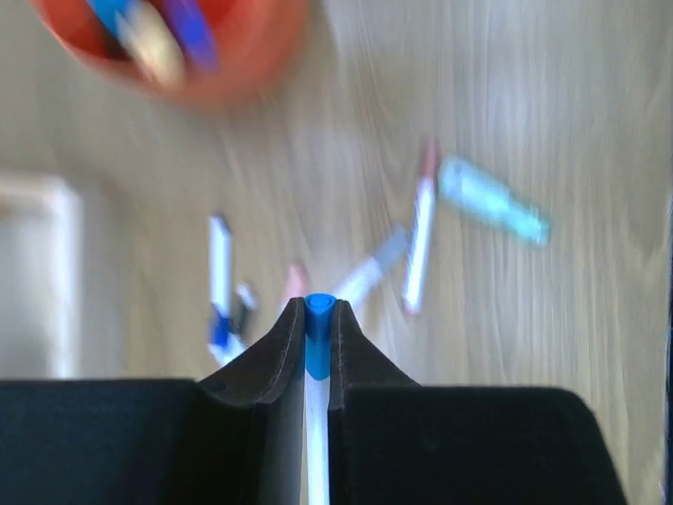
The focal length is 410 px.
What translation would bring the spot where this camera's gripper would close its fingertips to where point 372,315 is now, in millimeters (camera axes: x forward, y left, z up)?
(170, -32, -26)

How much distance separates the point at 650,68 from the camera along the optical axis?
0.277 m

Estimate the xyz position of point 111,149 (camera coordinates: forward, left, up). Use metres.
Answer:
(0.336, 0.187, 0.089)

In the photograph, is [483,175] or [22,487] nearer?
[22,487]

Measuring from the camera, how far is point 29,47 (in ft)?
1.107

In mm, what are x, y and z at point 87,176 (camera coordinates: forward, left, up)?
(342, 211, 68)

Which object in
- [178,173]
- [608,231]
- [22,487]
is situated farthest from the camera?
[178,173]

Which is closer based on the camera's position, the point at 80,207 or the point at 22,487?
the point at 22,487

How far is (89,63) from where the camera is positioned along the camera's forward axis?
0.788 feet

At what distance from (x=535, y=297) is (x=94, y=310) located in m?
0.337

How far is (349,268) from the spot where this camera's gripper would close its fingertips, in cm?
17.0

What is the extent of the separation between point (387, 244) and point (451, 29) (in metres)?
0.160

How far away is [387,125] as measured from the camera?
11.98 inches

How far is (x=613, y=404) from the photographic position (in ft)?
0.991

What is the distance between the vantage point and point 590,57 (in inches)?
11.06

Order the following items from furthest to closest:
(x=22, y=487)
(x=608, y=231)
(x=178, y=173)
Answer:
(x=178, y=173)
(x=608, y=231)
(x=22, y=487)

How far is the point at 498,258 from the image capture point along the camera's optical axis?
30.3 centimetres

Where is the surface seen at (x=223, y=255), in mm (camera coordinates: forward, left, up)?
(327, 92, 2)

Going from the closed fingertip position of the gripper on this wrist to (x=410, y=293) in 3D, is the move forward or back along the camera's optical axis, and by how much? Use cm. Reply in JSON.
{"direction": "forward", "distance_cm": 16.5}

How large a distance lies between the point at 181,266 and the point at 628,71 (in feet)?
1.179

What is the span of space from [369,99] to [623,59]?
174mm

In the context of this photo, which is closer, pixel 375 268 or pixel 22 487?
pixel 22 487

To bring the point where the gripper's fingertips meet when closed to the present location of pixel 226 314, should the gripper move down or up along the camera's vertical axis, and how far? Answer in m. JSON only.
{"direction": "down", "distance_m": 0.027}

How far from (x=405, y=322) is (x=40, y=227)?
31.6 centimetres

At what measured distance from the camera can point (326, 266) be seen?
1.053ft

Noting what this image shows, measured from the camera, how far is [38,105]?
342 millimetres

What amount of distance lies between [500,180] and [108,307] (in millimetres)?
323
